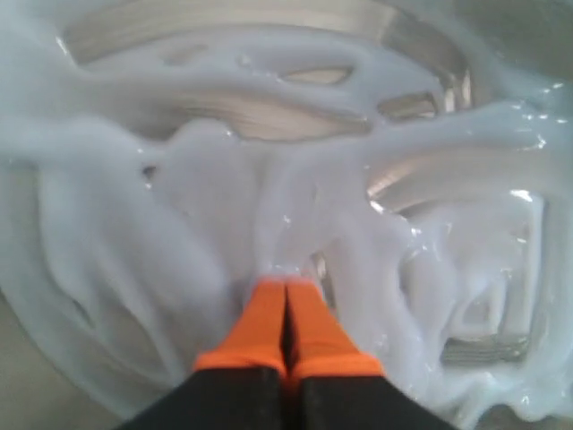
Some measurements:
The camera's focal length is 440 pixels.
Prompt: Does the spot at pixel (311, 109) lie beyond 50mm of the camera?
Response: Yes.

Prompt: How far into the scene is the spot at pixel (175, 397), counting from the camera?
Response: The spot at pixel (175, 397) has a depth from the camera of 65mm.

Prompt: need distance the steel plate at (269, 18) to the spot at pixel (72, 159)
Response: A string stretched from the steel plate at (269, 18) to the spot at pixel (72, 159) would measure 60mm.

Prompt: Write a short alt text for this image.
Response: Close-up of a gripper reaching into a shiny metal surface smeared with a thick, whitish substance.

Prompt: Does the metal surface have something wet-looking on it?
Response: Yes, a glossy whitish goo.

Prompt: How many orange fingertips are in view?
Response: There are two orange fingertips, side by side.

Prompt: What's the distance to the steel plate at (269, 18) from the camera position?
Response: Along the camera's viewing axis, the steel plate at (269, 18) is 111mm out.

